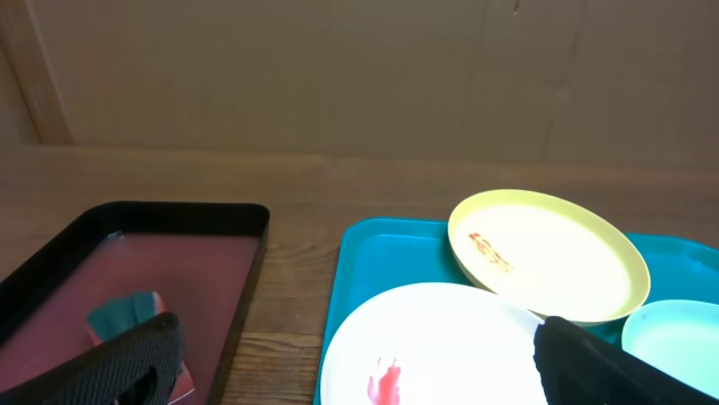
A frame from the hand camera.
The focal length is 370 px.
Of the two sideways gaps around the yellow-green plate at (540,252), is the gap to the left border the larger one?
Yes

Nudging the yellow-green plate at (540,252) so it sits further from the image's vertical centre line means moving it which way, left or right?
Right

